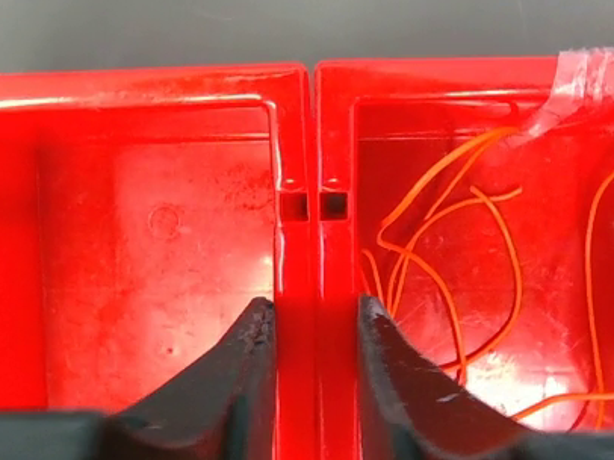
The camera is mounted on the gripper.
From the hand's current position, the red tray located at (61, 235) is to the left.
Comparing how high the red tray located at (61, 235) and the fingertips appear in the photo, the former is higher.
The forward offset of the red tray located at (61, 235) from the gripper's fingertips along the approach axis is 6.5 cm.
